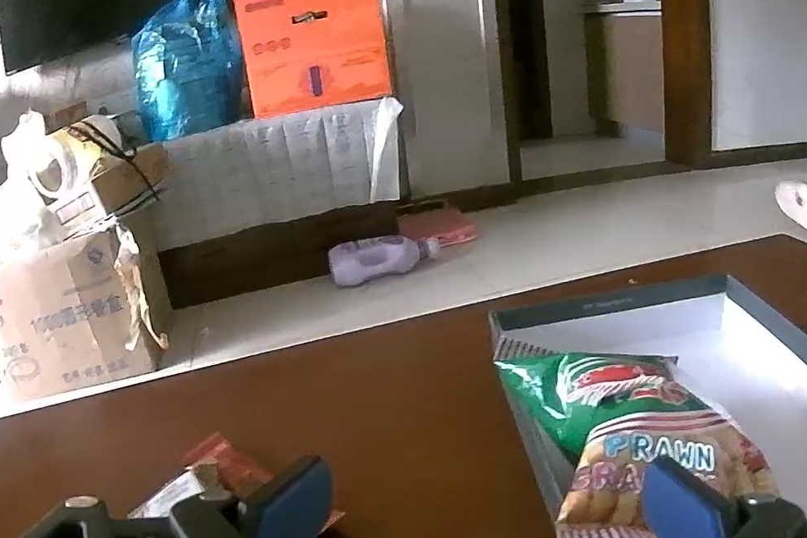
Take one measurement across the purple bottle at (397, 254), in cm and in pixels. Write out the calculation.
Actual size ≈ 35.3 cm
Edge pixels: (330, 268), (440, 246)
Size in pixels = √((440 - 330)² + (268 - 246)²) = 112 px
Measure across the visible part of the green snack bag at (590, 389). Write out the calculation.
Actual size ≈ 7.2 cm
Edge pixels: (530, 413), (671, 358)
Size in pixels = √((671 - 530)² + (413 - 358)²) = 151 px
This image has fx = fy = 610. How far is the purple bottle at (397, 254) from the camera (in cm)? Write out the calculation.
Depth = focal length × actual size / size in pixels = 610 × 35.3 / 112 = 192.3 cm
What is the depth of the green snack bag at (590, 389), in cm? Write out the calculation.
Depth = focal length × actual size / size in pixels = 610 × 7.2 / 151 = 29.1 cm
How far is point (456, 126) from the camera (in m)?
2.308
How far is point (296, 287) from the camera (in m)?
1.850
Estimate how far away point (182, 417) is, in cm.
39.1
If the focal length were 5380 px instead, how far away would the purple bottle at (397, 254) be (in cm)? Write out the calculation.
Depth = focal length × actual size / size in pixels = 5380 × 35.3 / 112 = 1695.7 cm
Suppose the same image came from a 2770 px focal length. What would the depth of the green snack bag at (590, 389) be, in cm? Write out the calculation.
Depth = focal length × actual size / size in pixels = 2770 × 7.2 / 151 = 132.1 cm
